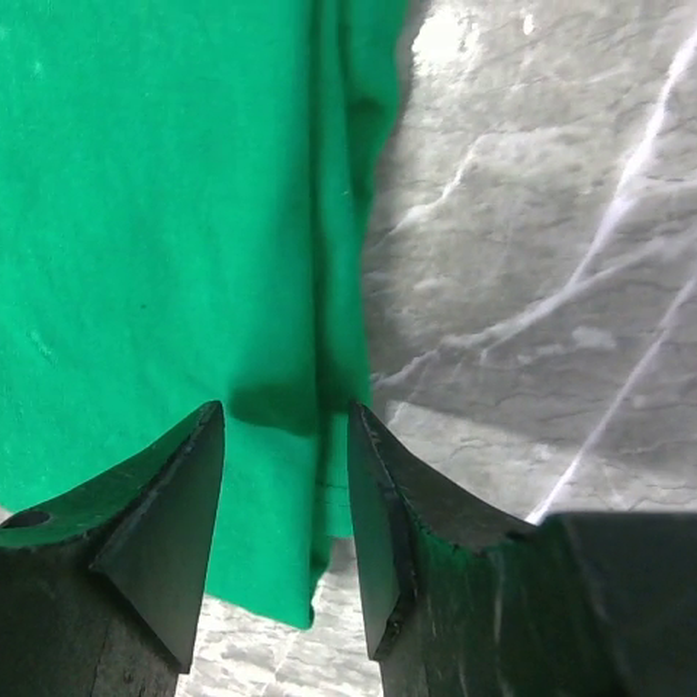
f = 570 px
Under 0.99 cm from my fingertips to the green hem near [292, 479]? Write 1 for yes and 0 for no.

0

